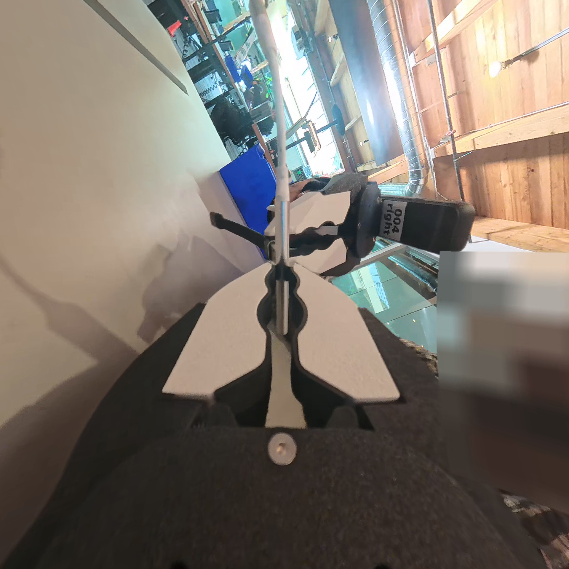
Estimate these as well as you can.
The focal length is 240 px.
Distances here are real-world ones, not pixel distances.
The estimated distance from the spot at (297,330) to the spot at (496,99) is 4.168 m.
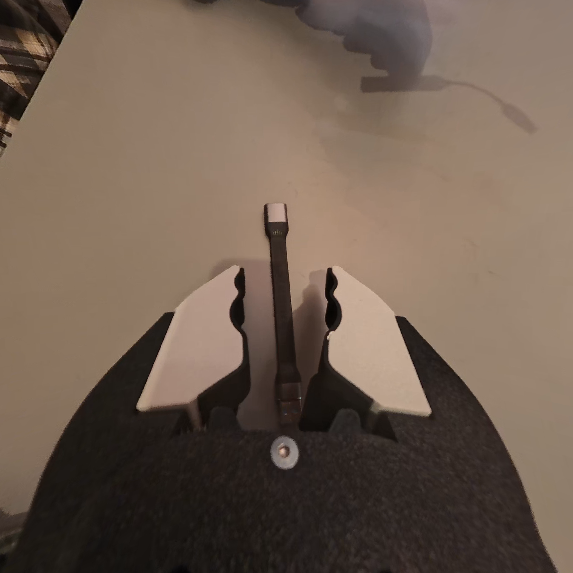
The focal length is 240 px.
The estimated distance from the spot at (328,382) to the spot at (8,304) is 0.191 m.
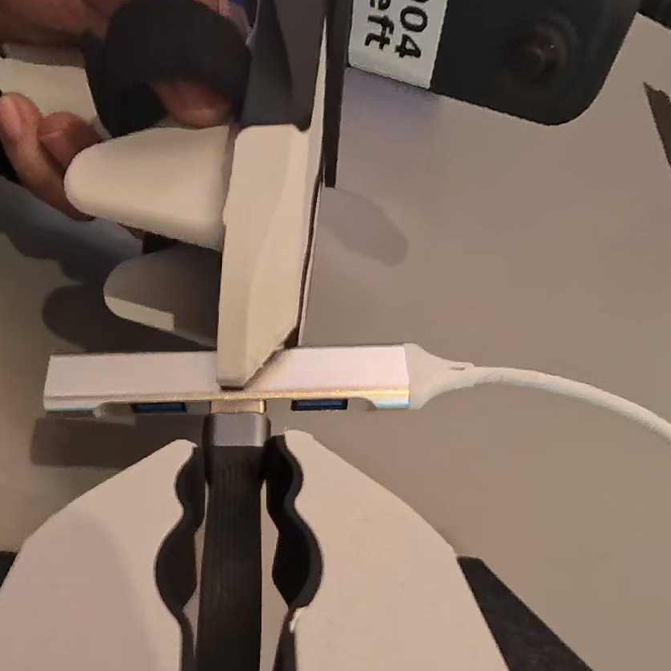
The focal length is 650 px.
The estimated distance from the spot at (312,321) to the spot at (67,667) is 0.226 m.
